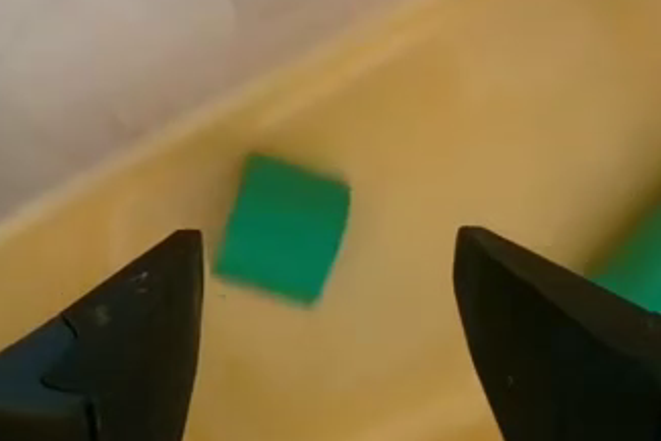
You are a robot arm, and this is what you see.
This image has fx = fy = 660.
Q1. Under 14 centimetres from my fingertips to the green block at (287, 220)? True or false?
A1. True

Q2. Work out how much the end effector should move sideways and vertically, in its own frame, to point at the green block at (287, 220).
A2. 0.4 centimetres left; 2.4 centimetres down

